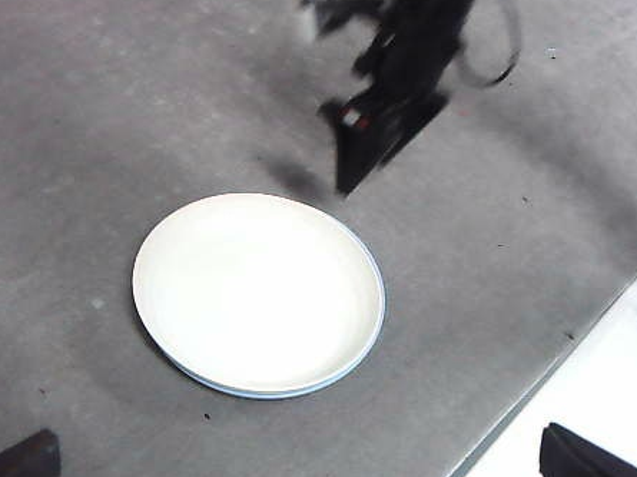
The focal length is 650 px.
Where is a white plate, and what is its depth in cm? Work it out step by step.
Location: (259, 292)
Endpoints: (133, 296), (384, 296)
Span in pixels = 384 - 133 = 251 px
Real span ~ 21.0 cm
Distance from the camera = focal length * real span / span in pixels = 650 * 21.0 / 251 = 54.4 cm
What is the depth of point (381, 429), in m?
0.50
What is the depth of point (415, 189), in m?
0.65
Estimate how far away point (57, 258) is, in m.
0.56
